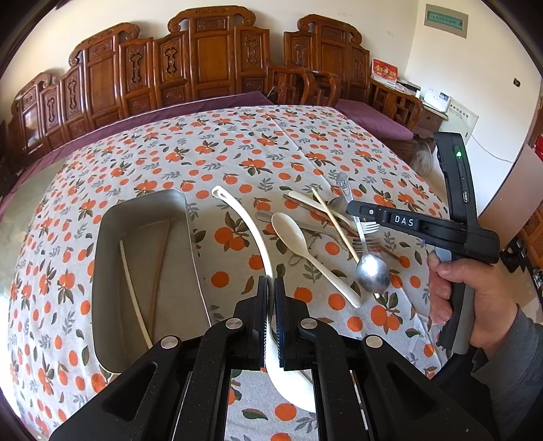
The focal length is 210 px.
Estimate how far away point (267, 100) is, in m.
0.98
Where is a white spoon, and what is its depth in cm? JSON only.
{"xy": [283, 224], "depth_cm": 26.8}
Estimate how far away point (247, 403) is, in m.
0.15
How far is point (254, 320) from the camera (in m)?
0.08
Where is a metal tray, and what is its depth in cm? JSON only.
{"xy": [136, 221], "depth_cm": 25.4}
